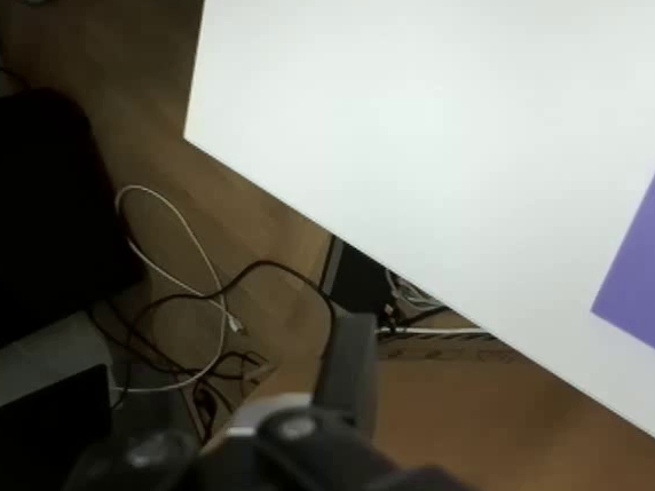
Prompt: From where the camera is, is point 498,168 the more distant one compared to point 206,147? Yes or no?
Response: no

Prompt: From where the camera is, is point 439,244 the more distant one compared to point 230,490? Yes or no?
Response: yes

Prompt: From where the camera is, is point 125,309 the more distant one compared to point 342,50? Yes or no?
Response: yes

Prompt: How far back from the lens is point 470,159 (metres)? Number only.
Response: 0.384

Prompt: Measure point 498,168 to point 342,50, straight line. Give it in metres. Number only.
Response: 0.096

